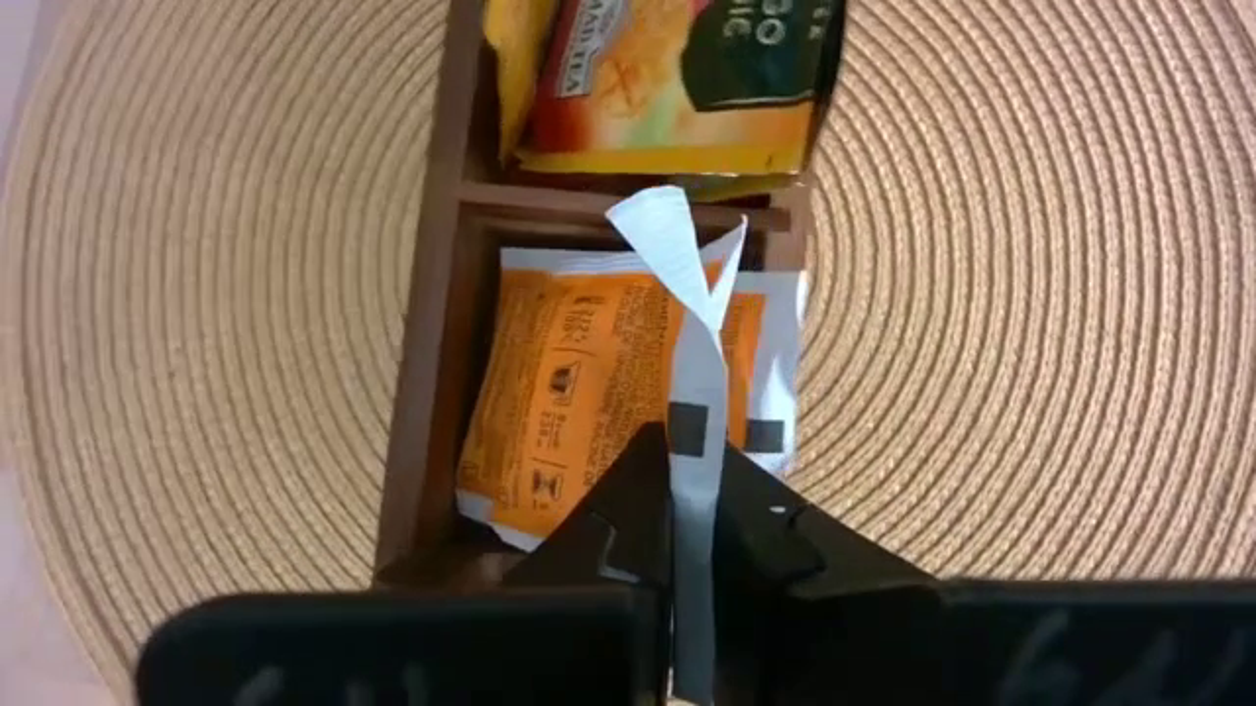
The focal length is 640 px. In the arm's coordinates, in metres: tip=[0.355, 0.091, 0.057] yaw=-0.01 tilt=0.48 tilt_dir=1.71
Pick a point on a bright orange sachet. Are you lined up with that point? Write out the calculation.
Bright orange sachet: at (587, 393)
Spot straight below the gripper: (683, 450)
Offset right in the image ≈ -0.019 m
Offset up in the image ≈ 0.013 m
Image right, in the arm's axes = (cos(yaw), sin(yaw)) = (cos(-0.01), sin(-0.01)) = (1.000, -0.010)
Image up, in the arm's axes = (-sin(yaw), cos(yaw)) = (0.010, 1.000)
Move = offset right × image right + offset up × image up = -0.019 × (1.000, -0.010) + 0.013 × (0.010, 1.000) = (-0.019, 0.013) m
New position = tip + move = (0.355, 0.091) + (-0.019, 0.013) = (0.336, 0.104) m
Distance to move = √((-0.019)² + 0.013²) = 0.023 m
Lined up (within 0.02 m)? 0.023 ≥ 0.02, so no
